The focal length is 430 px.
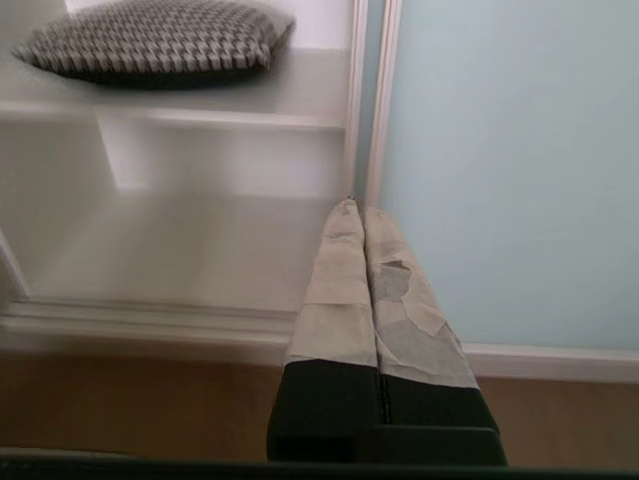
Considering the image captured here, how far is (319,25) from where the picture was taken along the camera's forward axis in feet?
3.319

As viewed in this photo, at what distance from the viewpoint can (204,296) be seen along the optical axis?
1.025m

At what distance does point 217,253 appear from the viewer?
1149 millimetres

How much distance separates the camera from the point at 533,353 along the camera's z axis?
0.877 metres

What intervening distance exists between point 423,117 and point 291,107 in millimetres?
208

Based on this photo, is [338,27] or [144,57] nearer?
[144,57]

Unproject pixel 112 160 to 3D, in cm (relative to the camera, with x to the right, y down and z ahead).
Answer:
(-61.2, -23.6, 127.1)

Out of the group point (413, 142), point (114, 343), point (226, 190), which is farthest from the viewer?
point (226, 190)

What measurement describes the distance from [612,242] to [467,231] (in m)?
0.258

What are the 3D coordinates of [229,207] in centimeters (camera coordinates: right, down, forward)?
(-27.1, -10.0, 130.3)

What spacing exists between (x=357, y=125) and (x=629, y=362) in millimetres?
785

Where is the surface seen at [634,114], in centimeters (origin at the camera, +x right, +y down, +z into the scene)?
(43.5, -17.4, 58.9)

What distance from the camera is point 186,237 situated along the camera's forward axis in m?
1.188

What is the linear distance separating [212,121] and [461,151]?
14.62 inches

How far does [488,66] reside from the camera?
1.839 feet

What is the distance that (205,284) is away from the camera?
1054 millimetres

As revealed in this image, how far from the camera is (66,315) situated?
948mm

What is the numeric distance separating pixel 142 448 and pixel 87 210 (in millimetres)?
689

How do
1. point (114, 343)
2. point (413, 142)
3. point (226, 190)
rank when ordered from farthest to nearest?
point (226, 190) → point (114, 343) → point (413, 142)

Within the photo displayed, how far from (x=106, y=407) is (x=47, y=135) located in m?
0.640

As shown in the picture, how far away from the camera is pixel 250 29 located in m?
0.775

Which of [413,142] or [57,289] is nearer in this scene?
[413,142]
